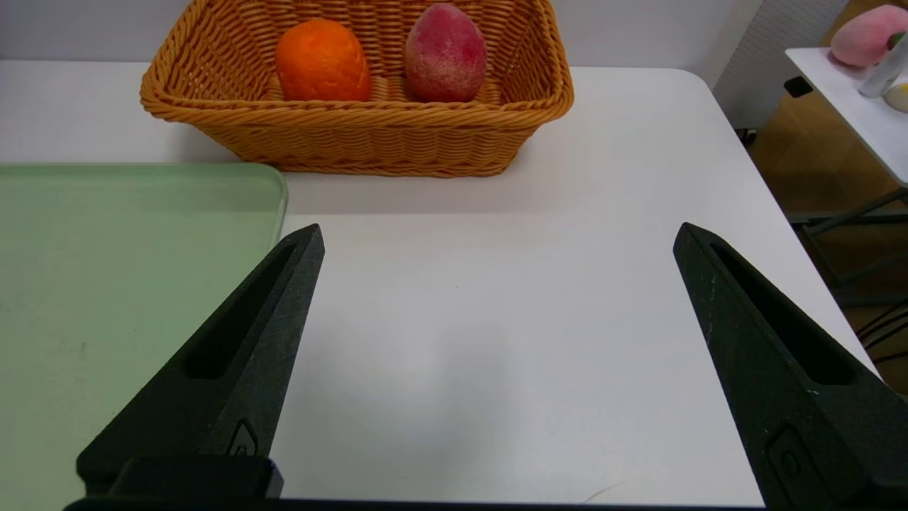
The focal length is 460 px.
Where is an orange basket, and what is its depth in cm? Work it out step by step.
Position in the image: (389, 135)
Edge pixels: (141, 88), (572, 88)
Size in the image = 572 - 141 = 431 px
Actual size ≈ 29.1 cm
Distance from the camera = focal length * actual size / size in the image = 460 * 29.1 / 431 = 31.1 cm
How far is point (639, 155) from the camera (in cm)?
42.3
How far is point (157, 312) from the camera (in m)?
0.30
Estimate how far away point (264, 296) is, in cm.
9.8
